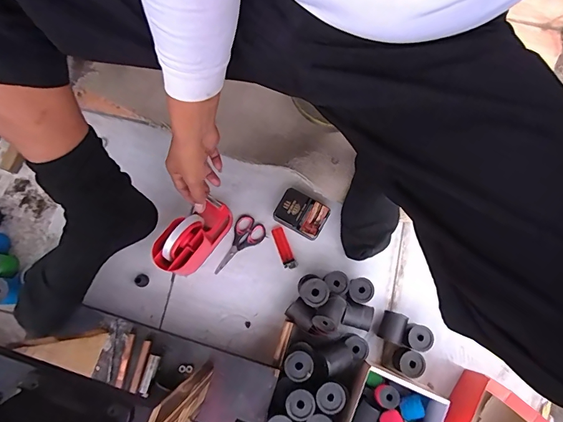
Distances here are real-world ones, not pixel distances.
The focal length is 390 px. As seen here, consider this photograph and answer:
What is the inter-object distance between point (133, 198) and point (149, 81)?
292 mm

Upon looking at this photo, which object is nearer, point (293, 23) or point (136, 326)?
point (293, 23)

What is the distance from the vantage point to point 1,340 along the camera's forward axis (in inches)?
27.71

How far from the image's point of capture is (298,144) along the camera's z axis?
0.73 m

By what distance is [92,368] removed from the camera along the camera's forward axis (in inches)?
24.50

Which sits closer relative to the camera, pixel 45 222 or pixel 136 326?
pixel 136 326

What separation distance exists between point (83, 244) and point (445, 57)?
57.5 cm

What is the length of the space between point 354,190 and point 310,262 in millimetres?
155

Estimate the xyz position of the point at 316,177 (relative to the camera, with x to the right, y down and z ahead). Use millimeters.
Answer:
(64, -61, 701)

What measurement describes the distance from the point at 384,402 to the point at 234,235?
381 mm

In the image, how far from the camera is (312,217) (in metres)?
0.71

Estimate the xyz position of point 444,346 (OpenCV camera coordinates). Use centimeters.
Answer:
(29.6, 24.6, 69.0)

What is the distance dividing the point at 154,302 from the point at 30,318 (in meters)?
0.19

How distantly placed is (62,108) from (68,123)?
0.070ft

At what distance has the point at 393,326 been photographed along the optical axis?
66.0 cm

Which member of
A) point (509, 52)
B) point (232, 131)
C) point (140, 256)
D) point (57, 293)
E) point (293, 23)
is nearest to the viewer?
point (509, 52)

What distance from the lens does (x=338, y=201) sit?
0.72 meters

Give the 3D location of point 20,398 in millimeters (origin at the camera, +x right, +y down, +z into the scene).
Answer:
(-194, 140, 299)

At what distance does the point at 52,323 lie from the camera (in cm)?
62.9

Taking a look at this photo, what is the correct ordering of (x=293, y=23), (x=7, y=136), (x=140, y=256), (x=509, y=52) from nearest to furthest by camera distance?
(x=509, y=52), (x=293, y=23), (x=7, y=136), (x=140, y=256)

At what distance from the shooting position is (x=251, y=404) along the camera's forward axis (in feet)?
1.99

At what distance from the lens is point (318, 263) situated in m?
0.72

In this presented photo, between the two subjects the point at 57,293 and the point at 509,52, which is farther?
the point at 57,293
